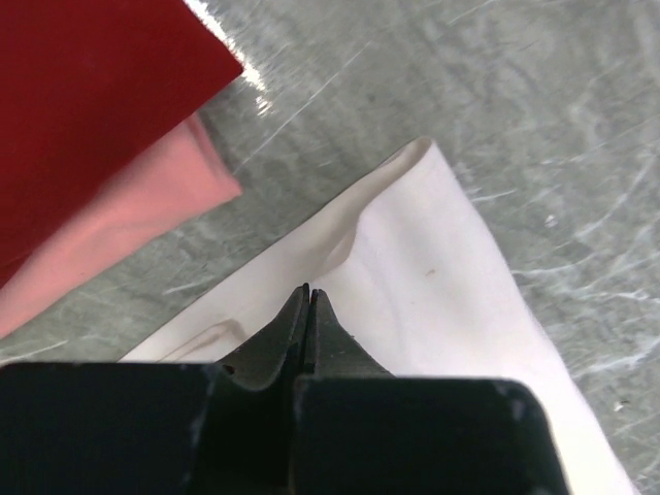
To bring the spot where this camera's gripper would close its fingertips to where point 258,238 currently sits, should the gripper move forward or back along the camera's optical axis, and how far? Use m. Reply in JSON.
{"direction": "forward", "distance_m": 0.040}

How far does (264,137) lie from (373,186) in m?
0.06

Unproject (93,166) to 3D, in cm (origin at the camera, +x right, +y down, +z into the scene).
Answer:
(-6.7, -2.4, 11.3)

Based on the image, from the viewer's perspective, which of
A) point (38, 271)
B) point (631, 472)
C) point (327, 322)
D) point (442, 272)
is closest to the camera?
point (327, 322)

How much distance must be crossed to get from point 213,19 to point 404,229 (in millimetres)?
127

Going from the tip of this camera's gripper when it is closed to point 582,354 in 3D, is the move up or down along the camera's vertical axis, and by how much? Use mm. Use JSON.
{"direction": "down", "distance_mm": 53}

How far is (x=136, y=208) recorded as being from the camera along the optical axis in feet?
0.48

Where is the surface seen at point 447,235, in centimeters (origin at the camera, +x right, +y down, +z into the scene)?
(6.3, -0.8, 21.5)

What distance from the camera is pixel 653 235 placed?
25.3cm

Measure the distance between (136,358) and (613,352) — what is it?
0.999ft

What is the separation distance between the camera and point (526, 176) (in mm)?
215

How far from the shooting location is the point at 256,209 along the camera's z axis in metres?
0.18

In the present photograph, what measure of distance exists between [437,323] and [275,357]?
167mm

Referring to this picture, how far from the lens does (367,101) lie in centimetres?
18.2

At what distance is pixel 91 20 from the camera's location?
95mm

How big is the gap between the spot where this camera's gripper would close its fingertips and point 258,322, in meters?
0.06

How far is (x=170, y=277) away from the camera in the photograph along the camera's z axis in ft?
0.61

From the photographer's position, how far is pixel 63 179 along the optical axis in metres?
0.11

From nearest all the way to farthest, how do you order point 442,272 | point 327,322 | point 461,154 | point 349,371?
point 349,371, point 327,322, point 461,154, point 442,272

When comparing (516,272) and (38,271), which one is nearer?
(38,271)

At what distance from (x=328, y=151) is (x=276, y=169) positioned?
2.5cm

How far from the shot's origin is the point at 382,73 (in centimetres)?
18.0

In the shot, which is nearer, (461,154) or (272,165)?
(272,165)

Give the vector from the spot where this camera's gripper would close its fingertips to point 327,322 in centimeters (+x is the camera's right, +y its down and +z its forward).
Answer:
(0.6, 0.1, -4.2)

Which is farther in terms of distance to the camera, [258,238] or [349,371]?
[258,238]

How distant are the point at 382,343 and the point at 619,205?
0.538 ft

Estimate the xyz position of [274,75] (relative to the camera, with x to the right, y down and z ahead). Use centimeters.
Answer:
(-2.3, -7.3, 16.9)
